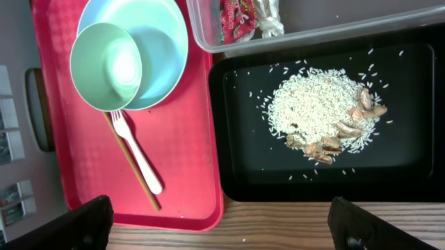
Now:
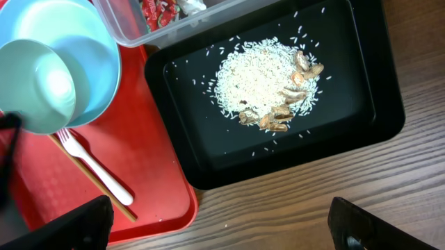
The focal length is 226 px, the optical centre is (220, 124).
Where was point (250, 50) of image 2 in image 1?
[314, 76]
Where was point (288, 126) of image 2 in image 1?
[333, 160]
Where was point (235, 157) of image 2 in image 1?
[271, 176]
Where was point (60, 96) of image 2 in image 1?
[122, 78]
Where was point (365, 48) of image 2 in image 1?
[439, 101]
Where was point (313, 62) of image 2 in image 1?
[377, 102]
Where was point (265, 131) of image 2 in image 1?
[309, 159]
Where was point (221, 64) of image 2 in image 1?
[281, 84]
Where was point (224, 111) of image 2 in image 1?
[272, 129]
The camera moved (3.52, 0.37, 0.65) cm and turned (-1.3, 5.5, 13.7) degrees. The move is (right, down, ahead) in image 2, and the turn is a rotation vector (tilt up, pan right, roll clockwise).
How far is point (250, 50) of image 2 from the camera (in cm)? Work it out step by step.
Same point in image 1: (314, 76)
Lens distortion: small
With the camera's turn undone = (314, 76) rotated by (1.3, -5.5, -13.7) degrees = (276, 54)
Shift in x = 276 - 250 = 26 px
Pixels from centre = 276 - 220 = 56 px
Depth = (focal length · move right - pixels from centre · move ahead) / shift = (226 · 3.52 - 56 · 0.65) / 26 = (795.52 - 36.4) / 26 = 759.12 / 26 = 29.2 cm
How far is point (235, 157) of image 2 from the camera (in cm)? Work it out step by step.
Same point in image 1: (271, 176)
Lens distortion: small
With the camera's turn undone = (271, 176) rotated by (1.3, -5.5, -13.7) degrees = (259, 159)
Shift in x = 259 - 235 = 24 px
Pixels from centre = 259 - 220 = 39 px
Depth = (focal length · move right - pixels from centre · move ahead) / shift = (226 · 3.52 - 39 · 0.65) / 24 = (795.52 - 25.35) / 24 = 770.17 / 24 = 32.1 cm
